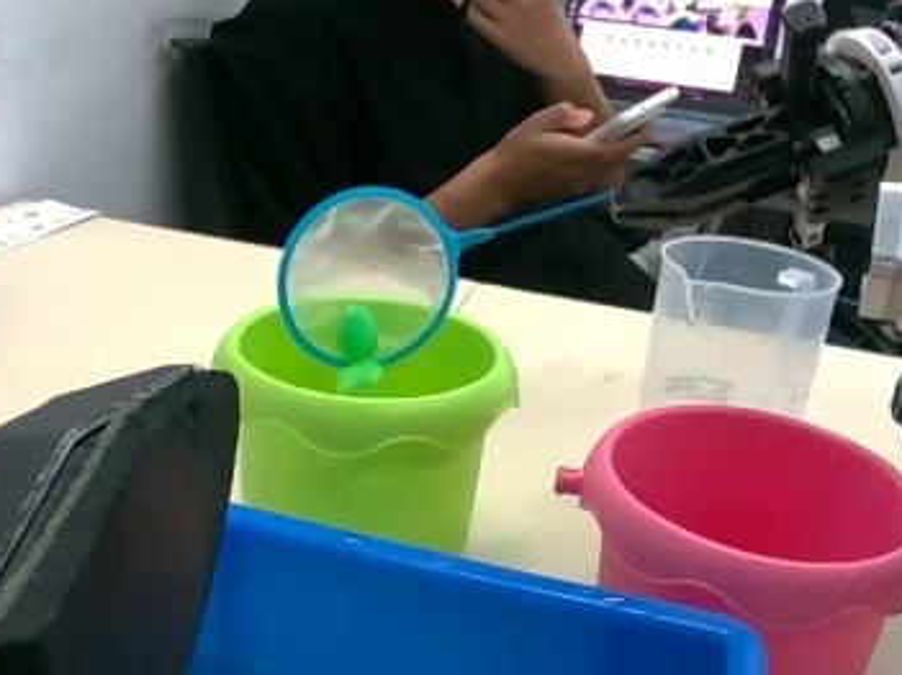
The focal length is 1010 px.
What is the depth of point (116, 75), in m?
0.86
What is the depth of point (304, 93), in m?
0.92
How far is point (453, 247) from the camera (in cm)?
35.3
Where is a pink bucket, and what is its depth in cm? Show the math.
Position in the image: (751, 514)
Endpoints: (647, 414), (868, 661)
Size in the image = √((868 - 647)² + (661 - 414)²) = 331 px
Physical size ≈ 10.2 cm
Depth = focal length × physical size / size in the image = 1010 × 10.2 / 331 = 31.1 cm
